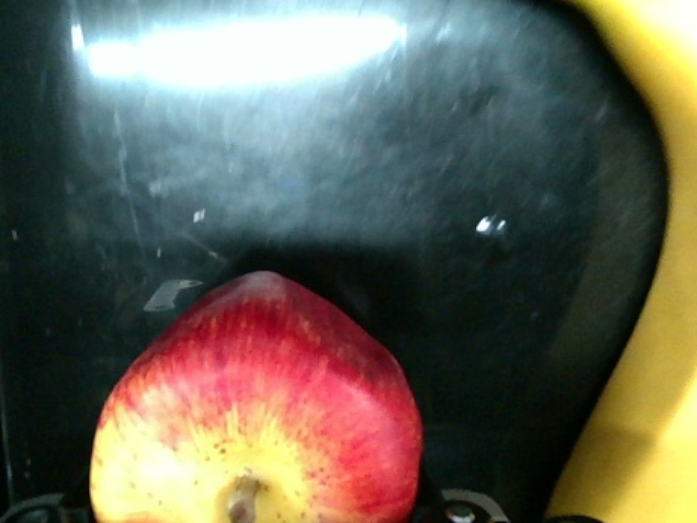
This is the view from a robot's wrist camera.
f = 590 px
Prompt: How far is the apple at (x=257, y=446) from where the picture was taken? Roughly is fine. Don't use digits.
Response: Ten centimetres.

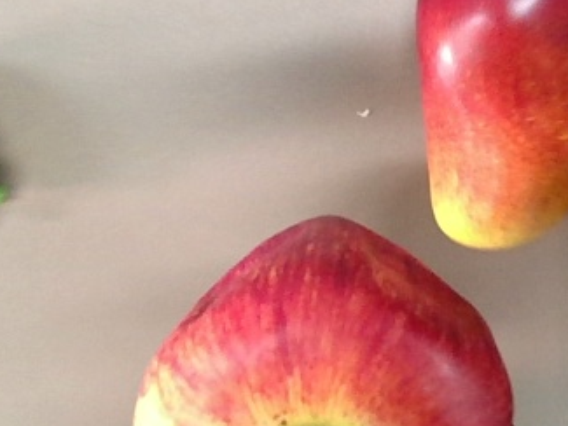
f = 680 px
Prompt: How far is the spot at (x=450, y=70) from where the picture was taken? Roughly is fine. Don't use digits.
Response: Nineteen centimetres.

